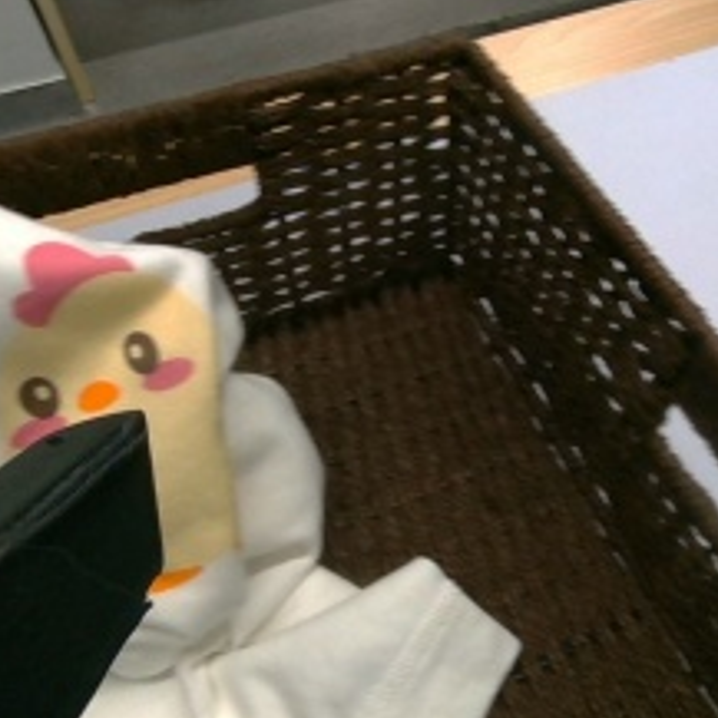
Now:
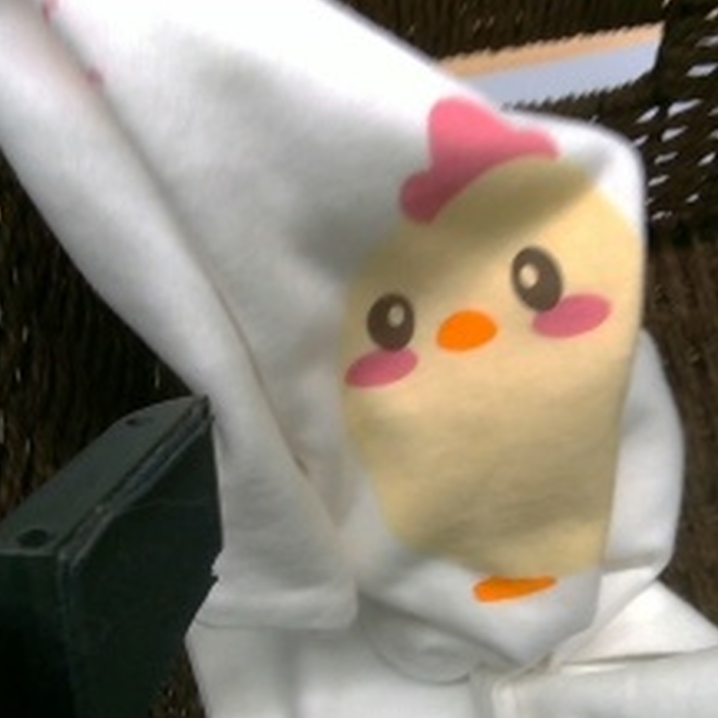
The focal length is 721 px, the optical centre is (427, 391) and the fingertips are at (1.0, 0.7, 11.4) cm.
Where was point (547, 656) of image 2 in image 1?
[227, 635]
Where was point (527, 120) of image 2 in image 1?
[118, 247]
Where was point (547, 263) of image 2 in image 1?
[147, 341]
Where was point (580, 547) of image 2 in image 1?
[216, 539]
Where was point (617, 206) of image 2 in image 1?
[190, 297]
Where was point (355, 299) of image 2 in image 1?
[3, 384]
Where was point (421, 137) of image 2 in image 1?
[19, 270]
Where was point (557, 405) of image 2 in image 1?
[169, 437]
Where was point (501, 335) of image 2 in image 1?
[123, 395]
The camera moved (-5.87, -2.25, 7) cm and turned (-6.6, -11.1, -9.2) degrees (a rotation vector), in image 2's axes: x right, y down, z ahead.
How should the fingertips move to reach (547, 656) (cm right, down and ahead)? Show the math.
Match in image 1: (227, 635)
Lens distortion: small
Corrected for the turn = (227, 635) rotated by (6.6, 11.1, 9.2) degrees = (347, 517)
Parallax in x = 347 - 547 = -200 px
Pixels from centre = 347 - 427 = -80 px
Depth = (focal length * move right - pixels from centre * move ahead) / parallax = (721 * (-5.87) - (-80) * 7) / (-200) = (-4232.27 - (-560)) / (-200) = -3672.27 / (-200) = 18.4 cm
Right of the camera = (x - centre x) * depth / focal length = (547 - 427) * 18.4 / 721 = 3.1 cm
Down from the camera = (y - centre y) * depth / focal length = (656 - 391) * 18.4 / 721 = 6.8 cm
Offset = (right, down, depth) - fingertips = (3.1, 6.8, 18.4) - (1.0, 0.7, 11.4) = (2.1, 6.1, 7.0) cm
Is that point where the fingertips would close? no
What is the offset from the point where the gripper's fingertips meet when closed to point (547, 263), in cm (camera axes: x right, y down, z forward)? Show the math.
Match in image 1: (147, 341)
Lens distortion: small
Corrected for the turn = (147, 341) rotated by (6.6, 11.1, 9.2) degrees = (312, 230)
Parallax in x = 312 - 547 = -235 px
Pixels from centre = 312 - 427 = -115 px
Depth = (focal length * move right - pixels from centre * move ahead) / parallax = (721 * (-5.87) - (-115) * 7) / (-235) = (-4232.27 - (-805)) / (-235) = -3427.27 / (-235) = 14.6 cm
Right of the camera = (x - centre x) * depth / focal length = (547 - 427) * 14.6 / 721 = 2.4 cm
Down from the camera = (y - centre y) * depth / focal length = (263 - 391) * 14.6 / 721 = -2.6 cm
Offset = (right, down, depth) - fingertips = (2.4, -2.6, 14.6) - (1.0, 0.7, 11.4) = (1.4, -3.3, 3.2) cm
Is that point where the fingertips would close? no
